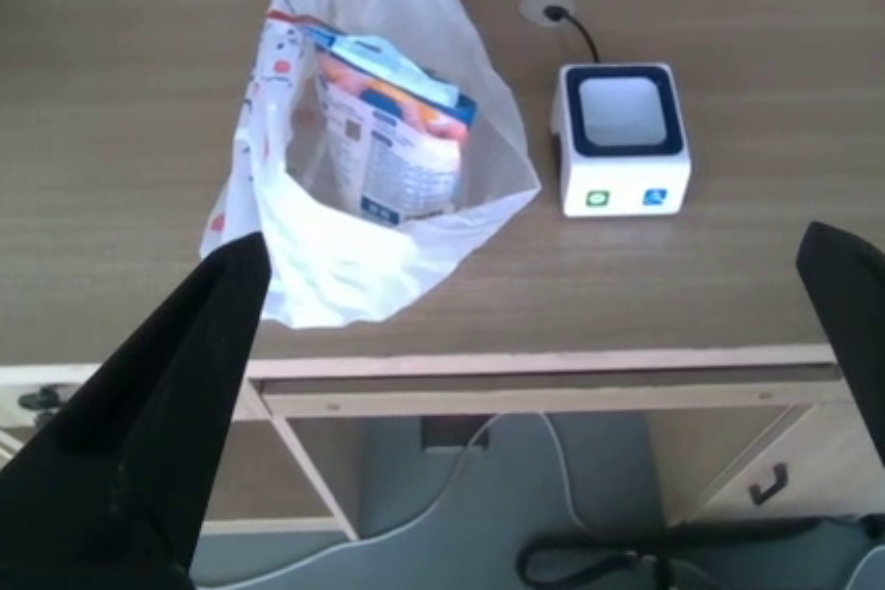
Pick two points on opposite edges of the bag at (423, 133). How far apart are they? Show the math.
Real size: about 20.3 cm
Opposite edges: (249, 83), (530, 164)
Apparent size = sqrt((530 - 249)^2 + (164 - 83)^2) = 292 px
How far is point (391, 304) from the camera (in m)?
0.47
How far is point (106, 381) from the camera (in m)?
0.09
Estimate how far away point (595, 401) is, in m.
0.59
